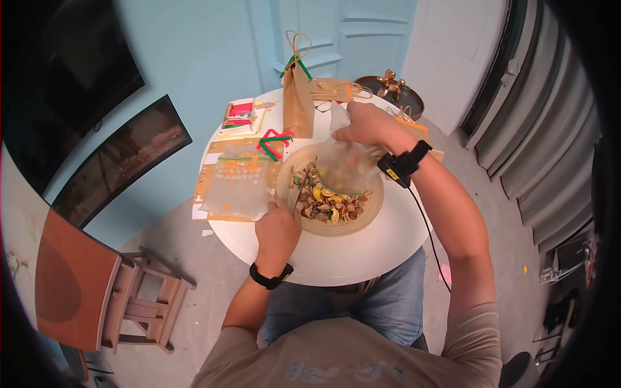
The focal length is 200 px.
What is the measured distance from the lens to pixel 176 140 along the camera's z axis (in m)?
0.936

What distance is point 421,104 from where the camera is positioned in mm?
1093

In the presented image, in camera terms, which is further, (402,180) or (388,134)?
(402,180)

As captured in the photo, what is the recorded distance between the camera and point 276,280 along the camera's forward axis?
15.40 inches

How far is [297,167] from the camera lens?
0.585m

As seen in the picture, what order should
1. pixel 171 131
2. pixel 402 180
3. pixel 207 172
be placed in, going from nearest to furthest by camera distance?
pixel 402 180 < pixel 207 172 < pixel 171 131

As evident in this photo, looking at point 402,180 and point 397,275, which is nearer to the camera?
point 402,180

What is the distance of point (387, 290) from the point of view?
529 mm

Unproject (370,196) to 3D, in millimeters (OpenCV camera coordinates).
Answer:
(184, 21, 524)

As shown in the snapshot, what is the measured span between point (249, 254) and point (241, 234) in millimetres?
59

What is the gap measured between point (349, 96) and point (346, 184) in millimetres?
527

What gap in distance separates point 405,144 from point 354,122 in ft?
0.350

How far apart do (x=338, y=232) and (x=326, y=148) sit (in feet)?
0.671

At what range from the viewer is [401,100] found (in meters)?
1.126

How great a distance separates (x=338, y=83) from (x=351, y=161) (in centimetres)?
64.2

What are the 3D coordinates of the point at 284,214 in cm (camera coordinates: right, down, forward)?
(-3.9, 5.4, 41.1)

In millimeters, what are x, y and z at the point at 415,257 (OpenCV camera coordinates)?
(368, 223, 548)

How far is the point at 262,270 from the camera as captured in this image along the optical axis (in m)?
0.377

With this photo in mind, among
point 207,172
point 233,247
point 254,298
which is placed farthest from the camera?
point 207,172

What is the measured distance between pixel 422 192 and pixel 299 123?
0.484 m

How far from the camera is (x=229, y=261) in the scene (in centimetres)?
107.6

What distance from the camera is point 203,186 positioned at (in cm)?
60.9

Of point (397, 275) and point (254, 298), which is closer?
point (254, 298)
